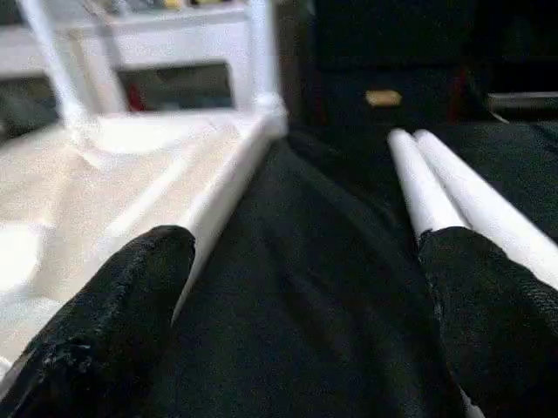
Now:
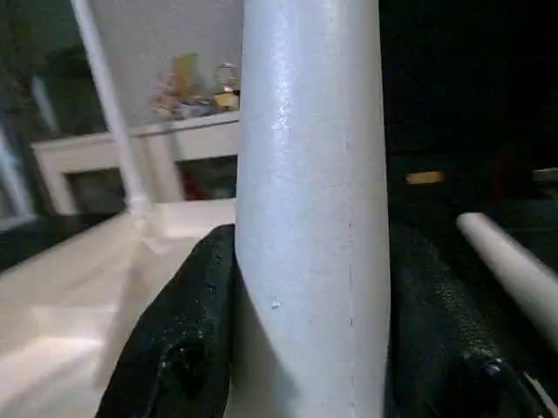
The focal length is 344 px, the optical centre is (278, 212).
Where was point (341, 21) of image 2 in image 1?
out of view
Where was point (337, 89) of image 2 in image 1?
out of view
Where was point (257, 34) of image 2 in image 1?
out of view
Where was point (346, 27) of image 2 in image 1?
out of view
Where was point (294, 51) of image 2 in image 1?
out of view
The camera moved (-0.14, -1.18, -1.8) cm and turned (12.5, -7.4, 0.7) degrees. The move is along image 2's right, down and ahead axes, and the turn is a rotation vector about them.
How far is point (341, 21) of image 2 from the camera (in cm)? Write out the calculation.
Same point in image 1: out of view, so can't triangulate
Depth ≈ 9.5 cm
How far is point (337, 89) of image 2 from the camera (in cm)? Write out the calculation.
Same point in image 1: out of view, so can't triangulate
Depth ≈ 9.3 cm
